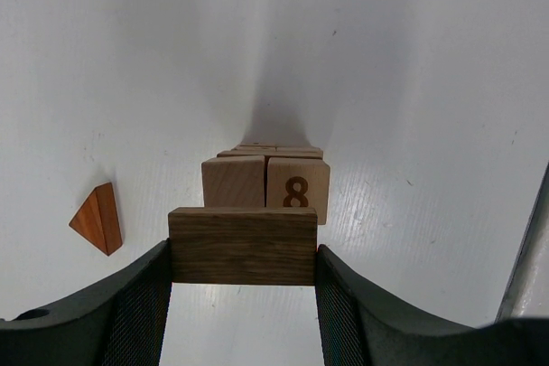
> Would cropping away the left half of this picture keep the small reddish-brown triangular block at (x=96, y=222) in view?
no
> If the dark brown block at (x=240, y=246) and the small reddish-brown triangular block at (x=96, y=222) were slid sideways until both sat on one line of sight from the camera, which would block the view of the other, the small reddish-brown triangular block at (x=96, y=222) or the dark brown block at (x=240, y=246)?
the dark brown block
> Flicking between left and right images of a stereo camera here, which would appear to jump more: the small reddish-brown triangular block at (x=96, y=222) or the dark brown block at (x=240, y=246)?
the dark brown block
> Once the photo is flipped top to bottom, which side of the frame holds the small reddish-brown triangular block at (x=96, y=222), left or right?
left
